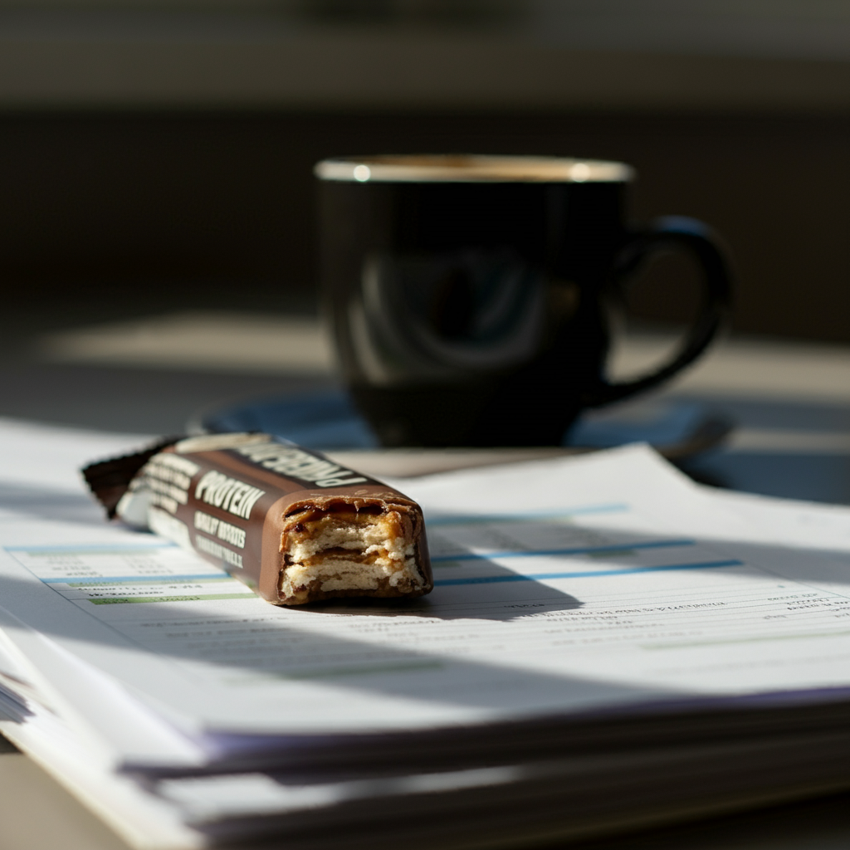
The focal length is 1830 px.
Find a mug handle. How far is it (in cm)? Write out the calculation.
Location: (710, 306)
Edge pixels: (645, 389), (698, 221)
Size in pixels = √((698 - 645)² + (389 - 221)²) = 176 px
True size ≈ 5.0 cm
Depth = focal length · true size / size in pixels = 1830 · 5.0 / 176 = 52.0 cm
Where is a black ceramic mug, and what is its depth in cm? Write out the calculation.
Location: (489, 291)
Edge pixels: (322, 288), (727, 295)
Size in pixels = √((727 - 322)² + (295 - 288)²) = 405 px
True size ≈ 11.3 cm
Depth = focal length · true size / size in pixels = 1830 · 11.3 / 405 = 51.1 cm
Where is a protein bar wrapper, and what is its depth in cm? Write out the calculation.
Location: (272, 518)
Edge pixels: (89, 466), (430, 564)
Size in pixels = √((430 - 89)² + (564 - 466)²) = 355 px
True size ≈ 7.0 cm
Depth = focal length · true size / size in pixels = 1830 · 7.0 / 355 = 36.1 cm
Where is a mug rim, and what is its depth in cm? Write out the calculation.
Location: (471, 169)
Edge pixels: (313, 169), (632, 172)
Size in pixels = √((632 - 313)² + (172 - 169)²) = 319 px
True size ≈ 9.2 cm
Depth = focal length · true size / size in pixels = 1830 · 9.2 / 319 = 52.8 cm
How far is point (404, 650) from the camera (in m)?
0.33
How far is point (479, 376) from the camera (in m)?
0.51
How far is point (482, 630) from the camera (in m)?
0.34
